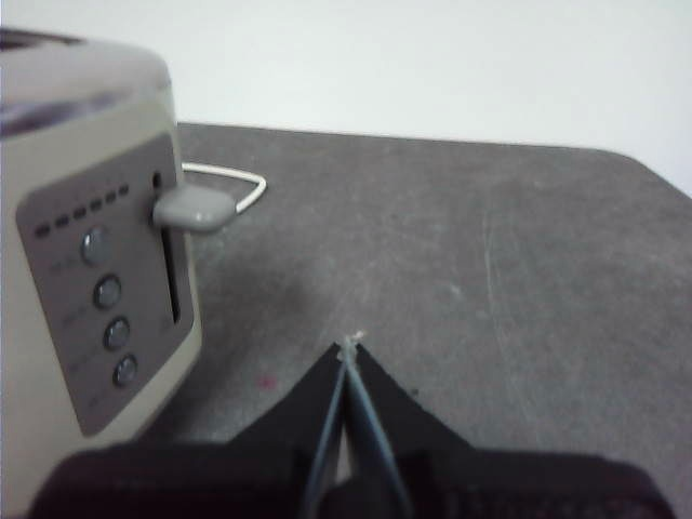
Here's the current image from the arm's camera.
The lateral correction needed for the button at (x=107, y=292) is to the left.
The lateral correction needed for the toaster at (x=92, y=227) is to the left.
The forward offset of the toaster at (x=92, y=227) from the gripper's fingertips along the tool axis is 5 cm.
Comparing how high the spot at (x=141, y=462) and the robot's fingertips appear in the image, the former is lower.
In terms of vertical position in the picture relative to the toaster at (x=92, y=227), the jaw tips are further down.
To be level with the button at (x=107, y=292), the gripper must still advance 6 cm.
